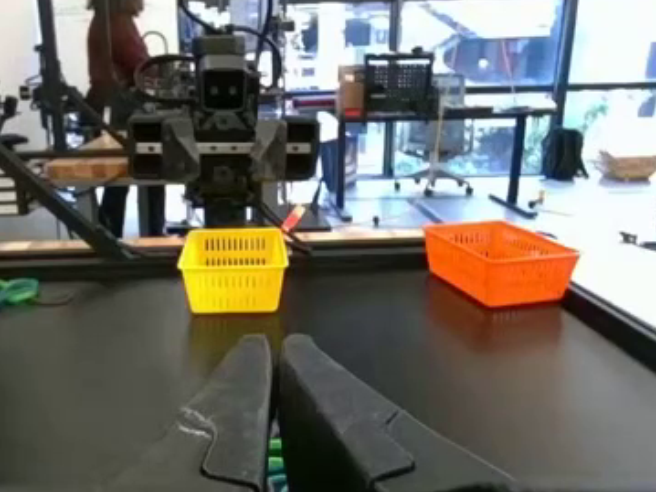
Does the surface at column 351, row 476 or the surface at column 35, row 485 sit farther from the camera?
The surface at column 35, row 485
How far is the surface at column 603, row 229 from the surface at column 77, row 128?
115.8 inches
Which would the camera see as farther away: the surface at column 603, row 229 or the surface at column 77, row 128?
The surface at column 603, row 229
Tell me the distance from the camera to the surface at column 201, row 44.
22.5 inches
